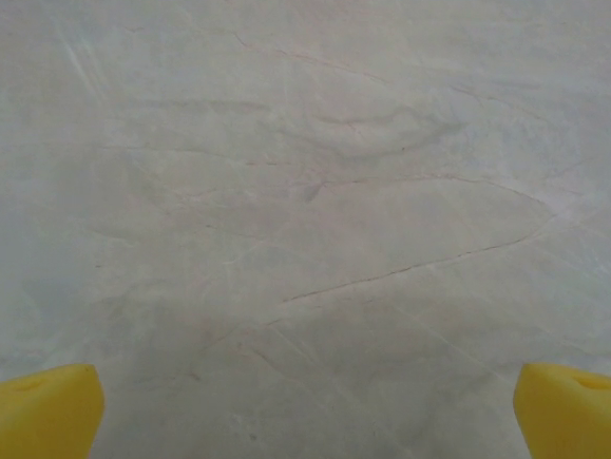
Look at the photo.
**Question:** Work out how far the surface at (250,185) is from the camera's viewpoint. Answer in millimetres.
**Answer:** 188

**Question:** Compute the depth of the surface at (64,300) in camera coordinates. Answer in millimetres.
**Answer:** 158

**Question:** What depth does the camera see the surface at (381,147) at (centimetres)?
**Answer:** 19.8

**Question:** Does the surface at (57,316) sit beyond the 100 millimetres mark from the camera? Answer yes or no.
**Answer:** Yes.

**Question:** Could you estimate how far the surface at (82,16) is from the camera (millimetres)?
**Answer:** 278

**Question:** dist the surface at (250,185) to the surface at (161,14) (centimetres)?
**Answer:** 16.8

